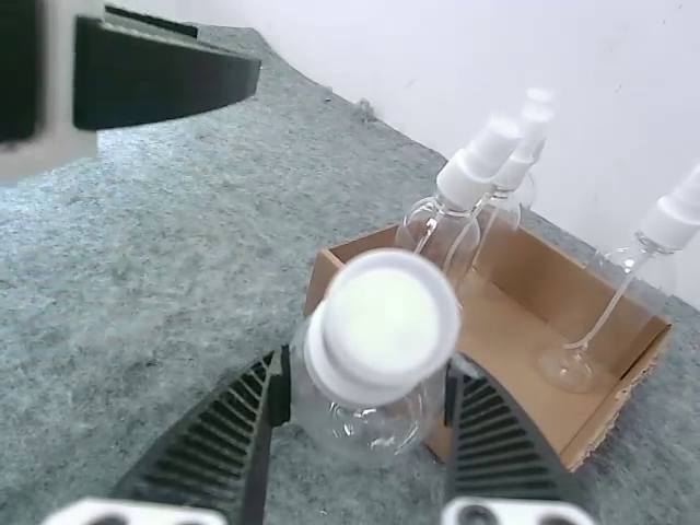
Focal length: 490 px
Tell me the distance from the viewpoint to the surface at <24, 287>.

It's 25.9 cm away.

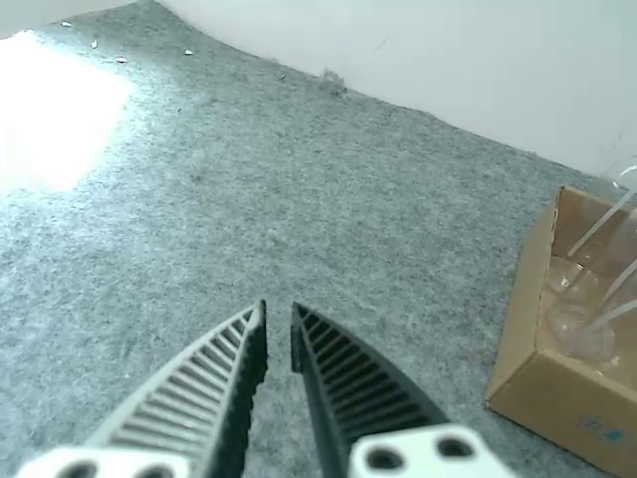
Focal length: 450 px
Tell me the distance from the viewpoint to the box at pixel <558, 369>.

It's 19.5 cm away.

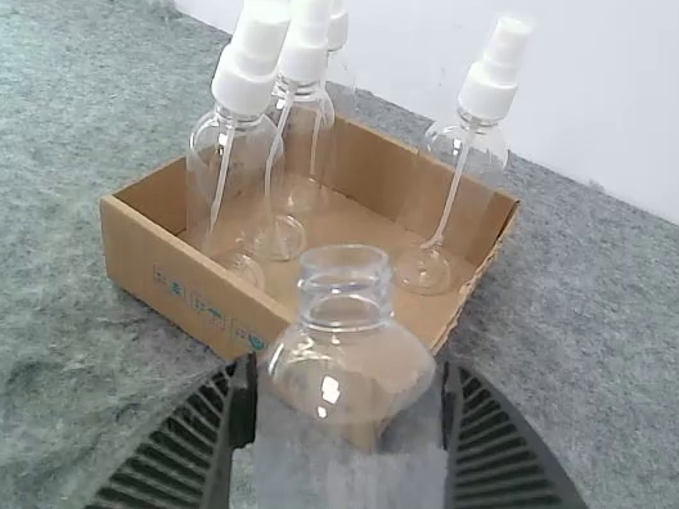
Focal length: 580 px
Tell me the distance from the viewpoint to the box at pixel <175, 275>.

It's 25.0 cm away.

